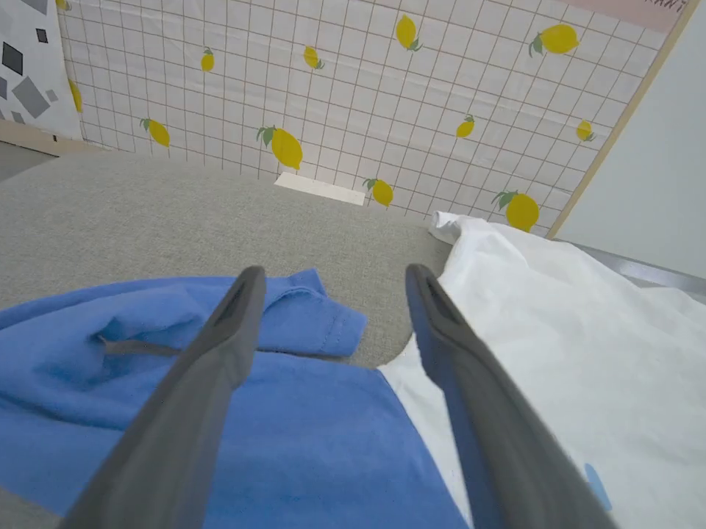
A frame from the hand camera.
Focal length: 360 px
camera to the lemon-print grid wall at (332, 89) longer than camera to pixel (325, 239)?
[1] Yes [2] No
[1]
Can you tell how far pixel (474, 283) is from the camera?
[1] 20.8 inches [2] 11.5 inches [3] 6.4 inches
[2]
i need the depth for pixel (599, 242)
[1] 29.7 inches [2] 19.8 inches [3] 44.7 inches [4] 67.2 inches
[3]
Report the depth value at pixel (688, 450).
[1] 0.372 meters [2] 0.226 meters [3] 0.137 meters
[2]
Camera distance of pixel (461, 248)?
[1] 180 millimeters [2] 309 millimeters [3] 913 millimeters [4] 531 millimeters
[2]
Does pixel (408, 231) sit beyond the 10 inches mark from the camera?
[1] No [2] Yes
[2]
